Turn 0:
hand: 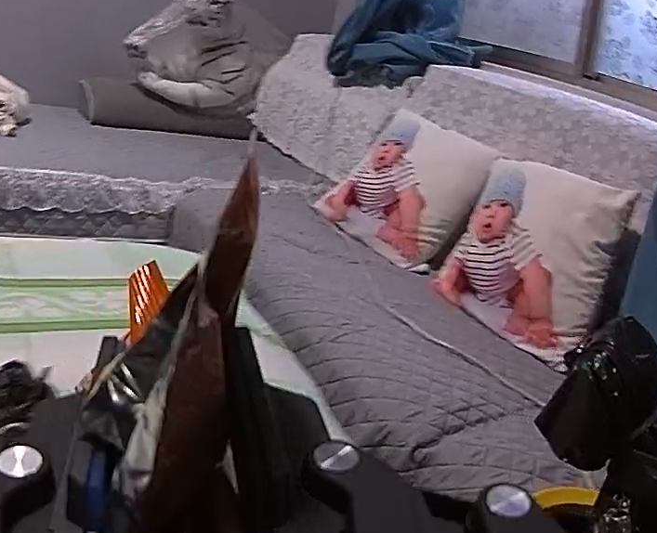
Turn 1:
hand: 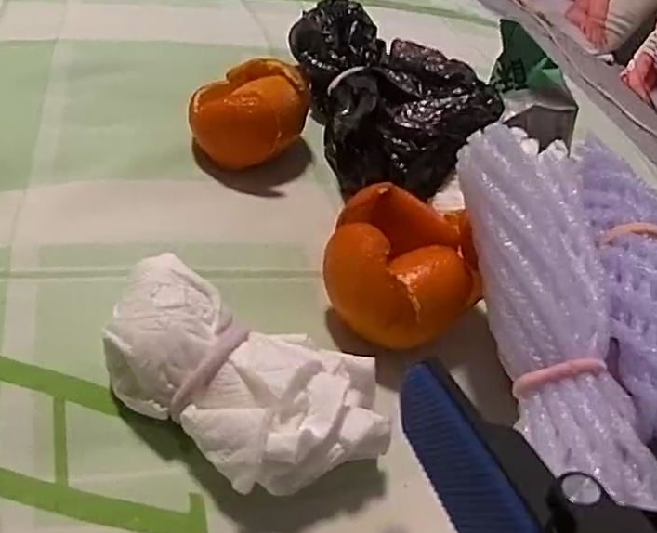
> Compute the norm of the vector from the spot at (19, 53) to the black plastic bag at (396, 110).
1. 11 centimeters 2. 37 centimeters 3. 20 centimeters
3
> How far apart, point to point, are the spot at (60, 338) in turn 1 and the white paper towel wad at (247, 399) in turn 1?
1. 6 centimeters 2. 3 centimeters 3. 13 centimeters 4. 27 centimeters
1
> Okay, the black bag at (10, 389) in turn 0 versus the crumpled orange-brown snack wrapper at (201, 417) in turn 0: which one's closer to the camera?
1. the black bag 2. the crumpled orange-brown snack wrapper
2
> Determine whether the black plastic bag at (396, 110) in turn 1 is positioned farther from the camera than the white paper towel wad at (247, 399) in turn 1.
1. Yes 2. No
1
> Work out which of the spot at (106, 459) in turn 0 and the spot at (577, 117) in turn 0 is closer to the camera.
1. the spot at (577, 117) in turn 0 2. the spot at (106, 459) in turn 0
2
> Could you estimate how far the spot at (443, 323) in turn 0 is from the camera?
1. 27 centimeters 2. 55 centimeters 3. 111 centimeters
3
